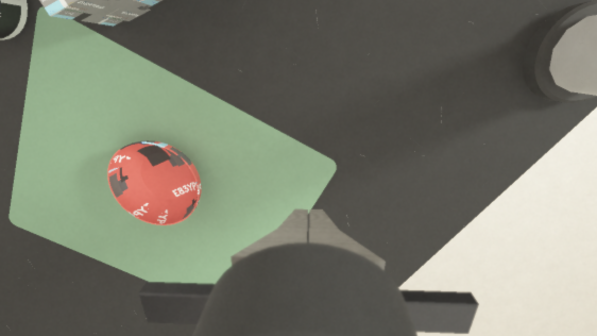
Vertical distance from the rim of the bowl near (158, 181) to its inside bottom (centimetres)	3 cm
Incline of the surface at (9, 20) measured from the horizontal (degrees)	90°
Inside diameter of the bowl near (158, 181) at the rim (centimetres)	10 cm
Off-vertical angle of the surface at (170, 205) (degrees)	53°
